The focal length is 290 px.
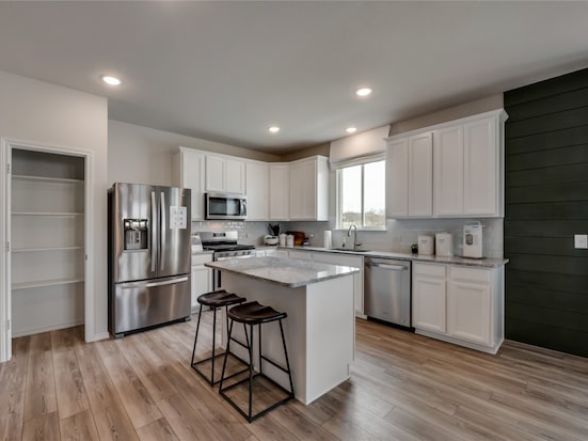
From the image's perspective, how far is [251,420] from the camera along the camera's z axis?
73.9 inches

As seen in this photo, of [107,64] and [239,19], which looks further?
[107,64]

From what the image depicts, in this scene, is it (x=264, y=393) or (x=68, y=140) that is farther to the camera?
(x=68, y=140)

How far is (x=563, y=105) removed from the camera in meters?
2.98

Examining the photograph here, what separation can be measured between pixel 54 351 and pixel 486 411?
3.83m

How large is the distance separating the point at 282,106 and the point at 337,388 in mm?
3073

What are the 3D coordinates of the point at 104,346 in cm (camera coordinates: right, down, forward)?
(-202, 134, 294)

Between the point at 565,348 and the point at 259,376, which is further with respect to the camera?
the point at 565,348

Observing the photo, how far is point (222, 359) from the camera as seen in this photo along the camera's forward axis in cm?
275

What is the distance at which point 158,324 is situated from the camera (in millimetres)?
3489

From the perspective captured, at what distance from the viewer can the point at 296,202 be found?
17.4 feet

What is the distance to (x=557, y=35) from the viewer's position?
90.8 inches

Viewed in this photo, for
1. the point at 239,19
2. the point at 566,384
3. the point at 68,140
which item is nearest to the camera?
the point at 239,19

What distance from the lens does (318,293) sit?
2.19 metres

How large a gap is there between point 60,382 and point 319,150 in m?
4.76

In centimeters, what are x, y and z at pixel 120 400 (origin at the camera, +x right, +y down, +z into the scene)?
(-129, 133, 205)

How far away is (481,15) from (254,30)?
1.59 m

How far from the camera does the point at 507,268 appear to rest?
331cm

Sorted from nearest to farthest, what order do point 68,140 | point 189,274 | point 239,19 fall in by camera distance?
point 239,19 → point 68,140 → point 189,274

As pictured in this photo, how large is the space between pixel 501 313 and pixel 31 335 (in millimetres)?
5307

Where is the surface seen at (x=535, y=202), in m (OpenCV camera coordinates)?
(2.52, -0.19, 3.13)

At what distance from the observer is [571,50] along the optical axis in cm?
252

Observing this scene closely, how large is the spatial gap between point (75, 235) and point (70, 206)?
37cm
